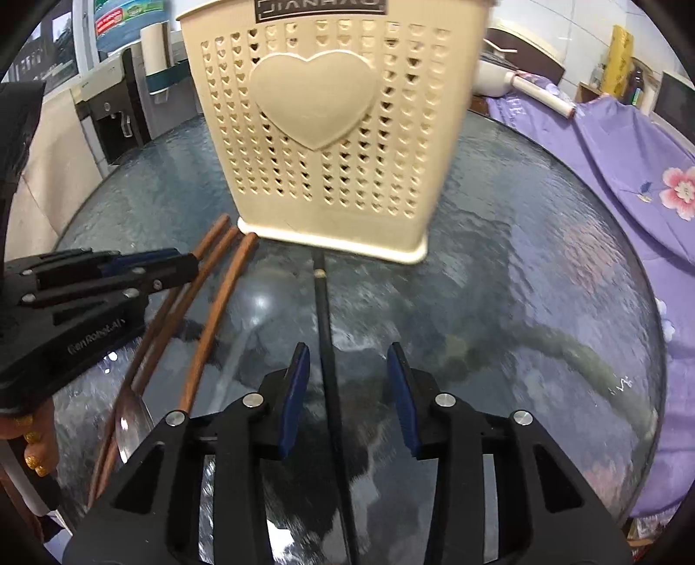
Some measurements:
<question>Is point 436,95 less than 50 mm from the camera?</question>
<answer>No</answer>
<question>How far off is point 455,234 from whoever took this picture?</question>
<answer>188 mm</answer>
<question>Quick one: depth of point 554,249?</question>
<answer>186 mm</answer>
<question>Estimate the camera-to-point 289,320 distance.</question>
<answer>142 mm</answer>
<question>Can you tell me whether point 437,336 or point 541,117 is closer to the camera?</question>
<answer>Point 437,336</answer>
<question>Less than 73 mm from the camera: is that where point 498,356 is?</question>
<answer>No</answer>
